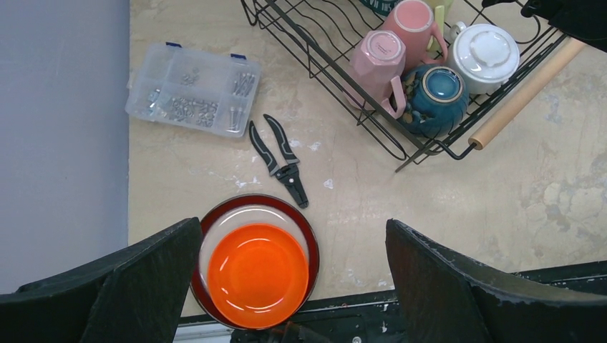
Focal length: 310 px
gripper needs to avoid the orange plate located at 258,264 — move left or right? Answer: right
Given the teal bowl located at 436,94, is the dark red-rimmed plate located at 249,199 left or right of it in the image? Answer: left
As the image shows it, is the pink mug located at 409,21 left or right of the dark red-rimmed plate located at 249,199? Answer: right
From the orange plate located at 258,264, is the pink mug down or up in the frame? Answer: up
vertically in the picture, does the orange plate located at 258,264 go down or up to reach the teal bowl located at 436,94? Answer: up
